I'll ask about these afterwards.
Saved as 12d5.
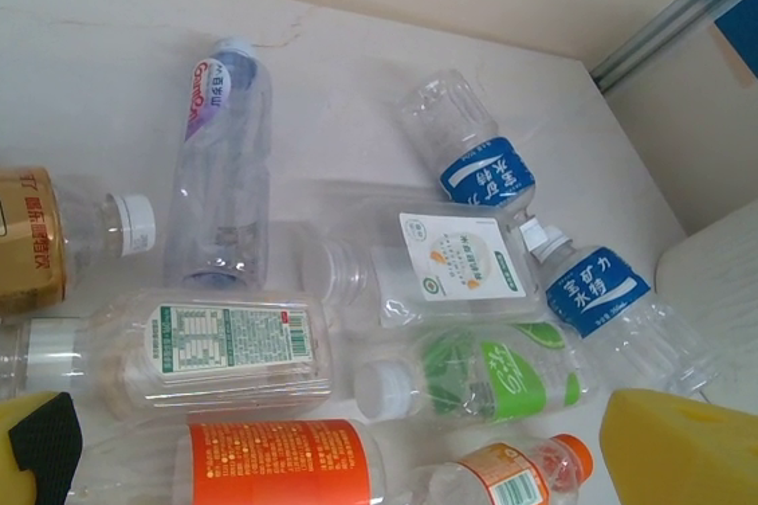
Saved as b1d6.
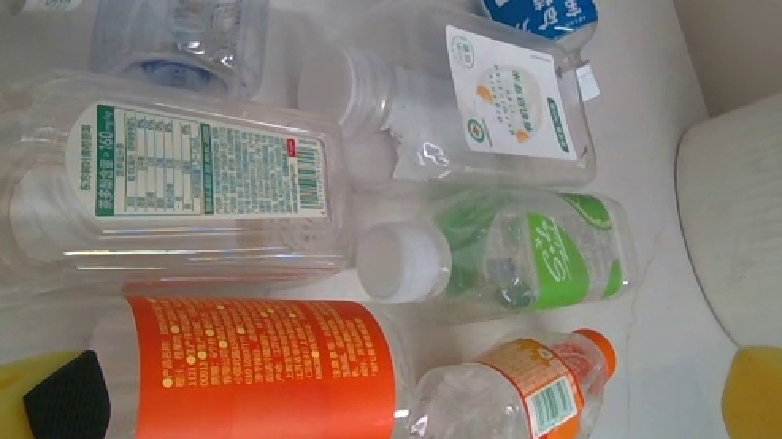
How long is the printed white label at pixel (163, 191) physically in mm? 77
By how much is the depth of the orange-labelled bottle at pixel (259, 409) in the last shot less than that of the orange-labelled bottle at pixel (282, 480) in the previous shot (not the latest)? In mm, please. 52
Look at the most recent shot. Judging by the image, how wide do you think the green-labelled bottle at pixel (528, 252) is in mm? 54
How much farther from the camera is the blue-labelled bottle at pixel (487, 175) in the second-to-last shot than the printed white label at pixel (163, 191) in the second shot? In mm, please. 234
